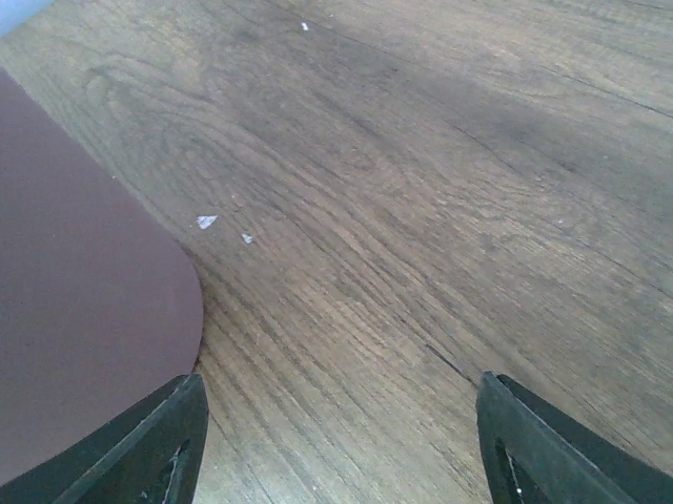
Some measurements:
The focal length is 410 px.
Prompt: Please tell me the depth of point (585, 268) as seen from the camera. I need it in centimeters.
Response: Approx. 24.3 centimeters

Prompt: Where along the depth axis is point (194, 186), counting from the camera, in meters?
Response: Approx. 0.345 meters

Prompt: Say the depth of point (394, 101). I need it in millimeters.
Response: Approx. 339 millimeters

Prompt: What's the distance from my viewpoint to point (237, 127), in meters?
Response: Approx. 0.367 meters

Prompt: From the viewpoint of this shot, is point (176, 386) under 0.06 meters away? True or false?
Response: False

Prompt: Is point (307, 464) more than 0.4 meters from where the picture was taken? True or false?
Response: False

